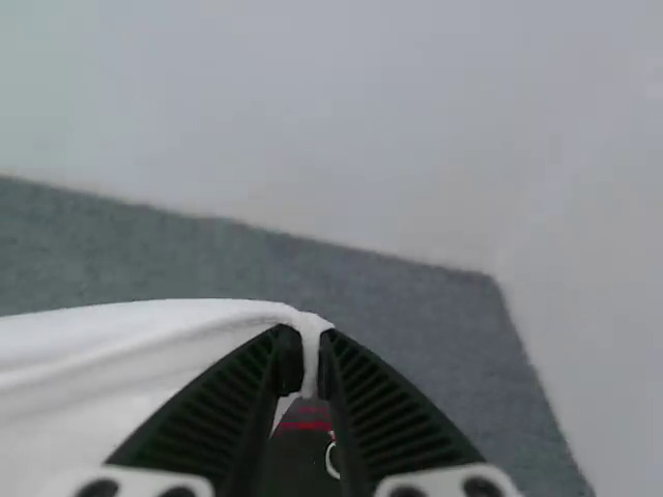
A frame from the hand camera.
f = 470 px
Input: Taking 700 millimetres as the threshold, is the spot at (471, 90) beyond it from the camera? (Y/N)
Output: N
Input: how far the spot at (552, 59) from the spot at (29, 304)
In millimetres, please. Answer in a sentence.
Output: The estimated distance from the spot at (29, 304) to the spot at (552, 59) is 567 millimetres.
Input: How far does the spot at (284, 221) lie from the point of view of this shot (millimetres)? Answer in a sentence.
Output: The distance between the lens and the spot at (284, 221) is 601 millimetres.
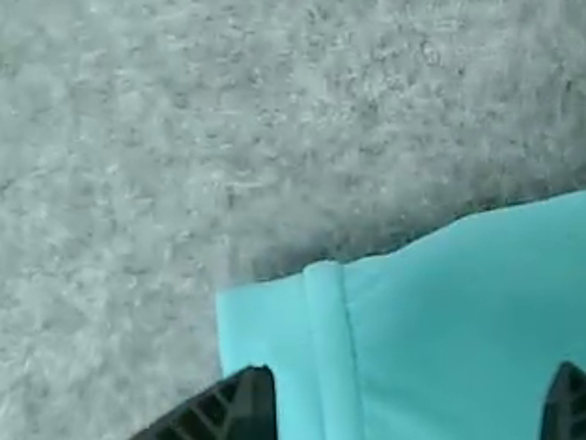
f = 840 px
Input: Taking 90 millimetres as the threshold, is the spot at (140, 343) beyond it from the camera? (Y/N)
Output: Y
Input: how far the spot at (150, 325) from the spot at (140, 343)
In millimetres, please. Answer in a sentence.
Output: The estimated distance from the spot at (140, 343) to the spot at (150, 325) is 5 millimetres.
Input: How far does the spot at (92, 258) lie from the point of view of this shot (millimetres)? Answer in a sentence.
Output: The distance between the lens and the spot at (92, 258) is 221 millimetres.
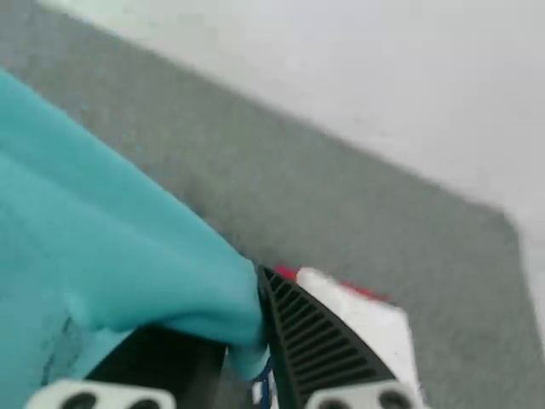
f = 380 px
Input: Taking 1000 millimetres as the threshold, is the spot at (209, 14) beyond it from the camera? (Y/N)
Output: N
Input: how far the spot at (231, 148) from the spot at (461, 40)
In millimetres, please. Answer in a sentence.
Output: The estimated distance from the spot at (461, 40) to the spot at (231, 148) is 313 millimetres.
Input: How far does the spot at (461, 40) lie from the point of view of this shot (millimetres)? Answer in a sentence.
Output: The distance between the lens and the spot at (461, 40) is 470 millimetres.
